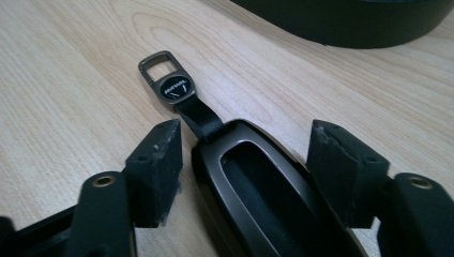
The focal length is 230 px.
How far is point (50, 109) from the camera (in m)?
0.12
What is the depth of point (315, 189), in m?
0.08
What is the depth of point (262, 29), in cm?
15.2
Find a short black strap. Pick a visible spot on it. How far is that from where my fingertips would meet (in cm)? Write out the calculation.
Where the fingertips would meet: pixel (245, 141), depth ~ 11.2 cm
Short black strap: pixel (206, 124), depth ~ 9.1 cm
Forward = object depth - fingertip depth = 9.1 - 11.2 = -2.1 cm
Right of the fingertips ~ -1.7 cm
Down from the fingertips ~ -0.8 cm
Distance = sqrt(forward**2 + right**2 + down**2) = sqrt((-2.1)**2 + (-1.7)**2 + (-0.8)**2) = 2.8 cm
